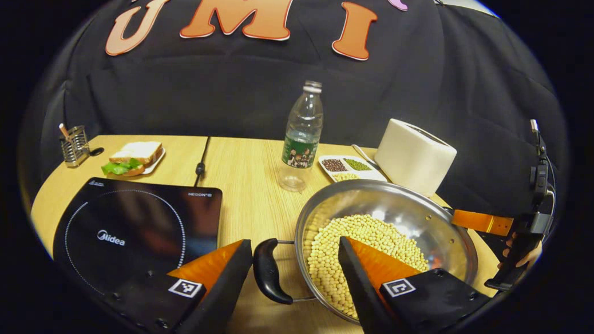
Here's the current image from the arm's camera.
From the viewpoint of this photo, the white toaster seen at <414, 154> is 37.2 cm away.
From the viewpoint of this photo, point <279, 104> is 55.8 cm away.
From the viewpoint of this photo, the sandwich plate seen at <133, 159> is 26.7 cm away.
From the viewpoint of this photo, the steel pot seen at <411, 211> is 26.6 cm away.
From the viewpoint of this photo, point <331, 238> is 23.7 cm away.
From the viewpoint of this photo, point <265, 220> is 26.4 cm away.
